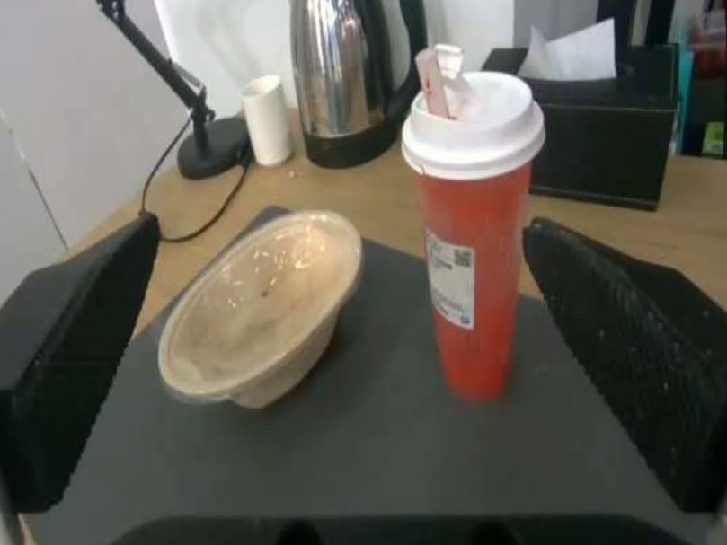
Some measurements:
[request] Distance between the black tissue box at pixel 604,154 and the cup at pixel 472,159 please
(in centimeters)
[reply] 30.8 centimeters.
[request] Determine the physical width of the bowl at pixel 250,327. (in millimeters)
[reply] 134 millimeters.
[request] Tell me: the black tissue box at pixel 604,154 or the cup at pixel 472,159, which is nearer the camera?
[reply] The cup.
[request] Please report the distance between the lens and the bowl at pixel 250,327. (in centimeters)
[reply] 44.8 centimeters.
